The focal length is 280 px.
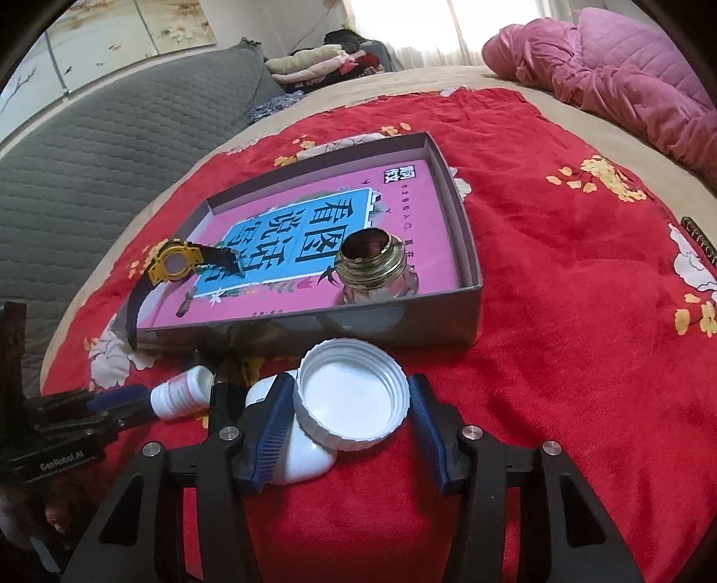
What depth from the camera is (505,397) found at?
10.3 cm

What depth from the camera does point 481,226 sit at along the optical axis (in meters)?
0.168

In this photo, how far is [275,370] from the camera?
0.156 meters

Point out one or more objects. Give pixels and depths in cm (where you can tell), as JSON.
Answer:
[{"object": "shallow grey cardboard box", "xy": [471, 260]}, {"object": "white rounded plastic case", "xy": [298, 464], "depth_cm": 10.4}, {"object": "brass-necked glass jar", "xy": [372, 269]}, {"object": "white ribbed plastic screw cap", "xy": [352, 399], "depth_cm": 10.9}]

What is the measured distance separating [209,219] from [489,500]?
40.0 cm

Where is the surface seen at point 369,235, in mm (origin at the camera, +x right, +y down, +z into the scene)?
(8, -36, 135)

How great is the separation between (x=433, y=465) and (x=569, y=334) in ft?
0.306

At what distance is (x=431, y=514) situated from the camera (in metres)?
0.083

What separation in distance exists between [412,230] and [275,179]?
0.205 metres

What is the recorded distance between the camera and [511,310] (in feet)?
0.410

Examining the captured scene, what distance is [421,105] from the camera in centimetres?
42.4

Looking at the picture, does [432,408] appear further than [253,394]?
No

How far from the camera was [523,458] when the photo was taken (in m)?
0.062

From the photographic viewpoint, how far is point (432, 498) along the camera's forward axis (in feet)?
0.287

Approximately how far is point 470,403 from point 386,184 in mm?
206

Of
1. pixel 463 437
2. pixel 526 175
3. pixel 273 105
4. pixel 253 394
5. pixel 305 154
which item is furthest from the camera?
pixel 273 105

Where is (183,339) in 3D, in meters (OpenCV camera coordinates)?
(-0.113, 0.021, 0.158)

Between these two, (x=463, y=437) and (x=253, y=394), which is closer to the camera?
(x=463, y=437)
